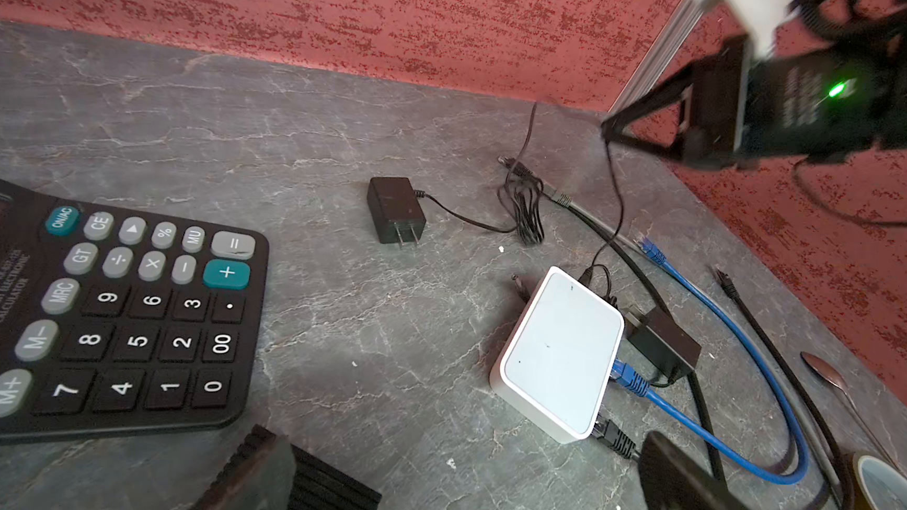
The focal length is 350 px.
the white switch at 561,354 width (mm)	74
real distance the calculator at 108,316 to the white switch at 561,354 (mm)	255
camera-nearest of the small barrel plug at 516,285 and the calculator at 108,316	calculator
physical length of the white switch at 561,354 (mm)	106
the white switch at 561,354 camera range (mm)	247
